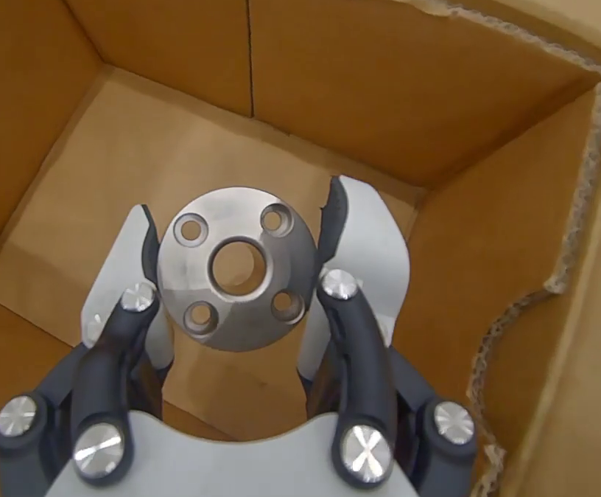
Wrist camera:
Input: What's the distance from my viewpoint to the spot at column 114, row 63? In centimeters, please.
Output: 26.1 centimeters
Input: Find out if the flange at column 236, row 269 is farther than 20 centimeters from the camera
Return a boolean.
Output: true
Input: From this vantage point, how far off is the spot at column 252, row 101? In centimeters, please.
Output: 24.8 centimeters
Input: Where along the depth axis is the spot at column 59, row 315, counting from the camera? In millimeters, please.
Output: 243 millimeters
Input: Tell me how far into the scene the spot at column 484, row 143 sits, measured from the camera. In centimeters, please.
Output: 19.5 centimeters
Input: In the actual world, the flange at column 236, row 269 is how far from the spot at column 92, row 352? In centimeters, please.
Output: 16.7 centimeters
